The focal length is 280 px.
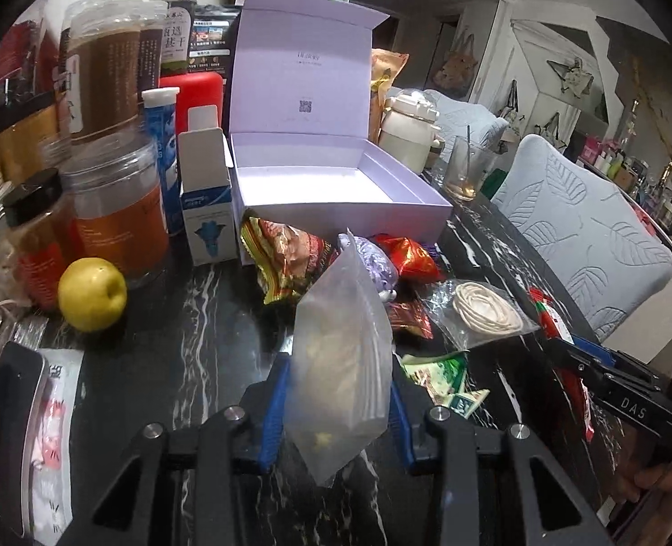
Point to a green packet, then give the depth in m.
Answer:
(438, 376), 0.166 m

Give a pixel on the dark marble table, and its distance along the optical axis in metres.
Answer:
(190,326), 0.177 metres

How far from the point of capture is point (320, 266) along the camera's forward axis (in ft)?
0.62

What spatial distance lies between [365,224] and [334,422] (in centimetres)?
19.5

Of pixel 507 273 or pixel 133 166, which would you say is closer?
pixel 133 166

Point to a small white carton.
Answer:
(209, 208)

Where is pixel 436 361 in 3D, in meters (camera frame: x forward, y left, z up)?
(0.172, -0.068, -0.059)

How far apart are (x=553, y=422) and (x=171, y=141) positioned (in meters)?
0.42

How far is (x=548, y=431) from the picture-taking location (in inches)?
6.22

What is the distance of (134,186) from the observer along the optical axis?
0.488 ft

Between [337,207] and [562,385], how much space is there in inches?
11.38

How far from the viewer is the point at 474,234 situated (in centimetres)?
37.8

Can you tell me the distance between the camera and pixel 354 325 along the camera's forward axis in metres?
0.10

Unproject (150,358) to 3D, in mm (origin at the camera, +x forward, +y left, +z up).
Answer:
(150, 126, -56)

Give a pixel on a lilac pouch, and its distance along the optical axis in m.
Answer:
[377,261], 0.210 m

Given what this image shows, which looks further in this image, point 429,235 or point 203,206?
point 429,235

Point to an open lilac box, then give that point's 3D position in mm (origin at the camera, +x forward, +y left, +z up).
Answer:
(335, 182), at (388, 1, 132)

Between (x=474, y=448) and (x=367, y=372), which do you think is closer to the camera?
(x=474, y=448)

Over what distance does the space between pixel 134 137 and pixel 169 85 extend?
100 millimetres

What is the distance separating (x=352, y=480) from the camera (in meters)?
0.12

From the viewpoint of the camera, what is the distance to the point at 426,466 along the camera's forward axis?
0.199ft

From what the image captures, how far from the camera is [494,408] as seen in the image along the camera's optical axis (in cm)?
17.2

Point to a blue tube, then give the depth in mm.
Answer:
(163, 155), 186 mm
